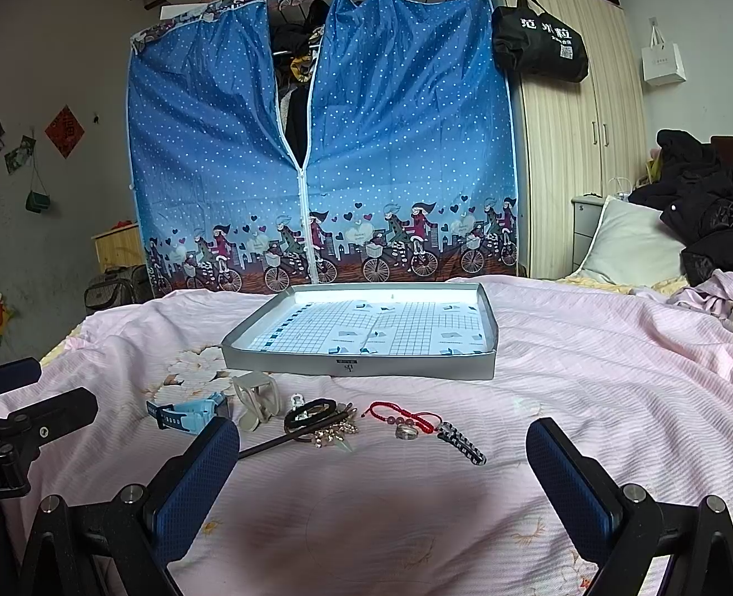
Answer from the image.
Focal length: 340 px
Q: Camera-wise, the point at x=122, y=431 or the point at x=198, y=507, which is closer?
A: The point at x=198, y=507
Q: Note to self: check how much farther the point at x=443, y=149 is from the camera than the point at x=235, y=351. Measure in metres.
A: 0.664 m
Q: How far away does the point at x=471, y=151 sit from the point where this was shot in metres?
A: 1.081 m
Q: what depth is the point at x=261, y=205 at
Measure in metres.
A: 1.159 m
